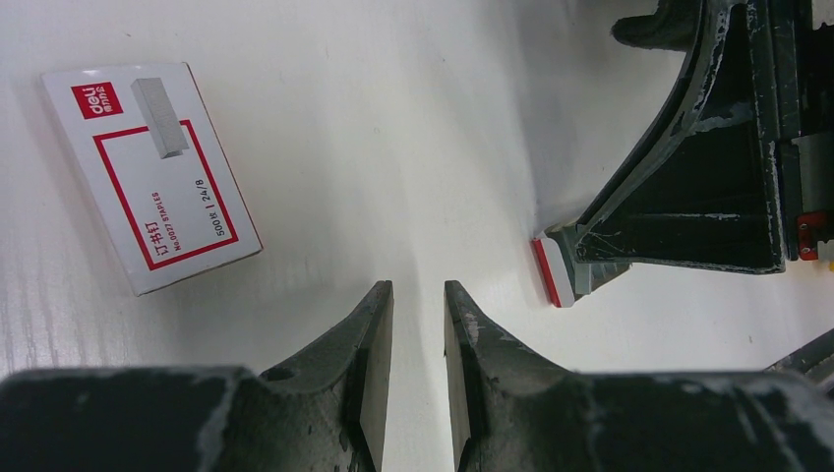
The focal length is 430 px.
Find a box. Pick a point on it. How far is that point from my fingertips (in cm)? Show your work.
Where the fingertips would meet: pixel (418, 290), depth: about 14.9 cm
Box: pixel (149, 177), depth: about 12.9 cm
Forward = object depth - fingertip depth = 12.9 - 14.9 = -2.0 cm
Right of the fingertips: about -8.2 cm
Down from the fingertips: about -3.7 cm
Total distance = sqrt(forward^2 + right^2 + down^2) = sqrt((-2.0)^2 + (-8.2)^2 + (-3.7)^2) = 9.2 cm
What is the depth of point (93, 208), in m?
0.129
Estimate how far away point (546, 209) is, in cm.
24.1
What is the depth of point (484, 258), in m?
0.211
